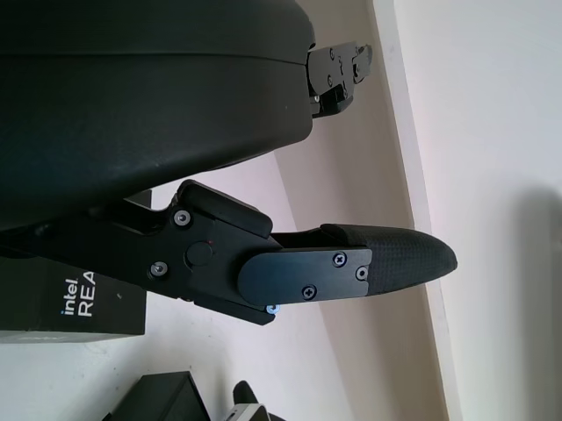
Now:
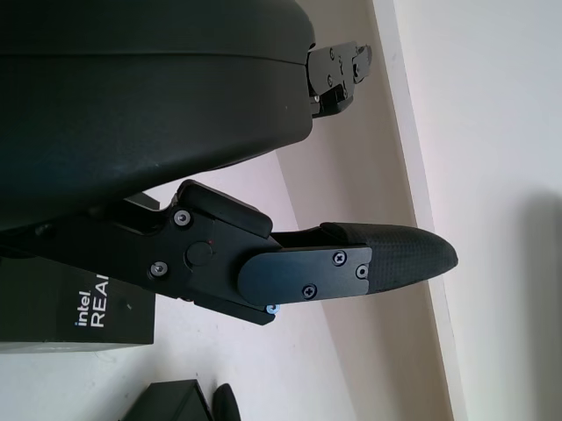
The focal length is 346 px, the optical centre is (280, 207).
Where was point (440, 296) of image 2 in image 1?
[436, 293]
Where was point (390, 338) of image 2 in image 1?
[385, 336]
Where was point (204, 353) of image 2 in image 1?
[197, 346]
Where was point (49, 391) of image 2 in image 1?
[36, 381]
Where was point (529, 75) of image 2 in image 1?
[528, 72]
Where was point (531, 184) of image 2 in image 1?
[528, 182]
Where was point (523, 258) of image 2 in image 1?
[520, 256]
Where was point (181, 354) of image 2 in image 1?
[174, 347]
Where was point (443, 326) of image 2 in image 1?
[439, 324]
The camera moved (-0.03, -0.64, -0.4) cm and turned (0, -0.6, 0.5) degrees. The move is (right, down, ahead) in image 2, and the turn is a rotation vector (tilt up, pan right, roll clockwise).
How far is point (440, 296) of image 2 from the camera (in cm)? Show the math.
Same point in image 1: (436, 293)
Lens distortion: small
Corrected for the turn = (436, 293) rotated by (0, 0.6, -0.5) degrees = (441, 292)
Disparity in y = 292 - 296 = -4 px, too small to triangulate
Depth: about 48.3 cm
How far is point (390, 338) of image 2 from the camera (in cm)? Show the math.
Same point in image 1: (385, 336)
Lens distortion: small
Corrected for the turn = (385, 336) rotated by (0, 0.6, -0.5) degrees = (390, 335)
Disparity in y = 335 - 338 = -3 px, too small to triangulate
Depth: about 54.3 cm
